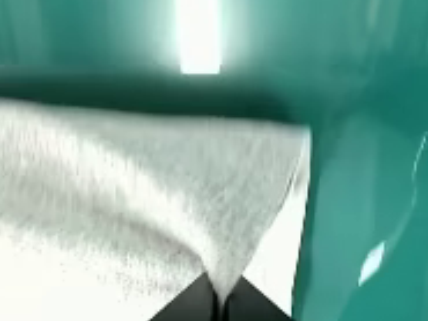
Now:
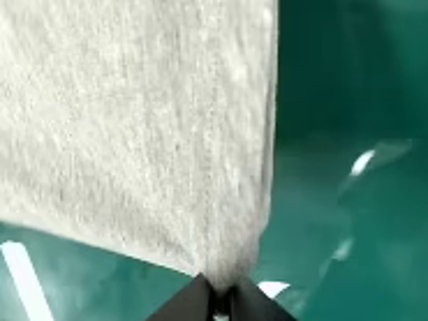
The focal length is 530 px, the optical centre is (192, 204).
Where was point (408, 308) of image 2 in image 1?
out of view
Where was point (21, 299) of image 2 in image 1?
out of view
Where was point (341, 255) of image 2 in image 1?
out of view
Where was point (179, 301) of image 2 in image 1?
on the gripper
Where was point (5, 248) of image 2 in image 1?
out of view
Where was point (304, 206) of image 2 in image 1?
out of view
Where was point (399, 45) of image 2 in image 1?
out of view
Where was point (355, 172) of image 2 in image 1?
out of view
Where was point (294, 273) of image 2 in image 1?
out of view
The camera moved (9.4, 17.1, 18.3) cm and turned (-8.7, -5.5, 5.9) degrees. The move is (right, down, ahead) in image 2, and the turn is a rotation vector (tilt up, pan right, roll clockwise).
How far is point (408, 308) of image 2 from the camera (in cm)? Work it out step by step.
Same point in image 1: out of view, so can't triangulate
Depth ≈ 25.1 cm
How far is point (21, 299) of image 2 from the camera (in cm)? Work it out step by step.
Same point in image 1: out of view, so can't triangulate
Depth ≈ 37.2 cm
